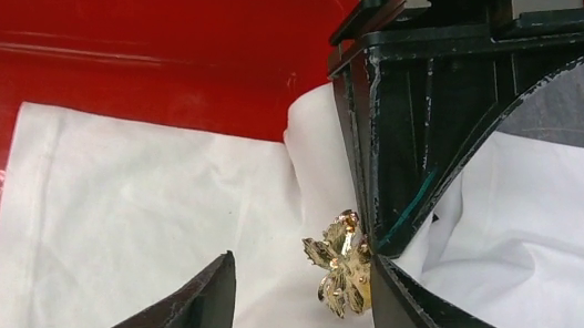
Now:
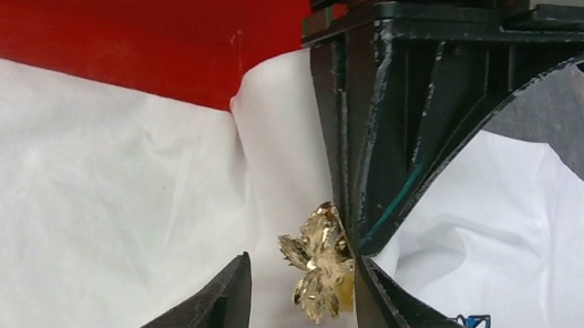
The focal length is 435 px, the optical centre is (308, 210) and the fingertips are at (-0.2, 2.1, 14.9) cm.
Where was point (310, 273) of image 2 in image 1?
[332, 272]
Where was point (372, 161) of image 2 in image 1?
[381, 169]
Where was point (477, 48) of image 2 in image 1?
[475, 59]
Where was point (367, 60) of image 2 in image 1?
[365, 83]
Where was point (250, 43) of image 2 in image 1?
[302, 83]
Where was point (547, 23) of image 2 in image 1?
[538, 29]
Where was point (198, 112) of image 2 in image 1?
[256, 145]
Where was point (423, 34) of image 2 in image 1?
[410, 55]
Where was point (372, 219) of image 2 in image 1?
[389, 223]
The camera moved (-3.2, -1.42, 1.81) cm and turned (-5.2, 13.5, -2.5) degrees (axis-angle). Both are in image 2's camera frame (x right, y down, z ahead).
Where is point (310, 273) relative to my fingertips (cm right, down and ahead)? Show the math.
In image 1: (332, 272)
Lens distortion: small
With the camera's turn undone = (332, 272) rotated by (5.2, -13.5, 2.5) degrees = (227, 231)
Parallax in x = 227 - 310 = -83 px
Pixels from centre = 227 - 308 = -81 px
Depth = (focal length * move right - pixels from centre * move ahead) / parallax = (435 * (-3.2) - (-81) * 1.81) / (-83) = (-1392 - (-146.61)) / (-83) = -1245.39 / (-83) = 15.0 cm
Right of the camera = (x - centre x) * depth / focal length = (310 - 308) * 15.0 / 435 = 0.1 cm
Down from the camera = (y - centre y) * depth / focal length = (273 - 210) * 15.0 / 435 = 2.2 cm
From the fingertips = (right, down, depth) - fingertips = (0.1, 2.2, 15.0) - (-0.2, 2.1, 14.9) = (0.3, 0.1, 0.1) cm
Between the fingers? yes
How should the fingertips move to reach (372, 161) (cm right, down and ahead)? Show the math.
In image 1: (381, 169)
Lens distortion: small
With the camera's turn undone = (381, 169) rotated by (5.2, -13.5, 2.5) degrees = (281, 130)
Parallax in x = 281 - 372 = -91 px
Pixels from centre = 281 - 308 = -27 px
Depth = (focal length * move right - pixels from centre * move ahead) / parallax = (435 * (-3.2) - (-27) * 1.81) / (-91) = (-1392 - (-48.87)) / (-91) = -1343.13 / (-91) = 14.8 cm
Right of the camera = (x - centre x) * depth / focal length = (372 - 308) * 14.8 / 435 = 2.2 cm
Down from the camera = (y - centre y) * depth / focal length = (161 - 210) * 14.8 / 435 = -1.7 cm
From the fingertips = (right, down, depth) - fingertips = (2.2, -1.7, 14.8) - (-0.2, 2.1, 14.9) = (2.4, -3.8, -0.1) cm
Between the fingers? no
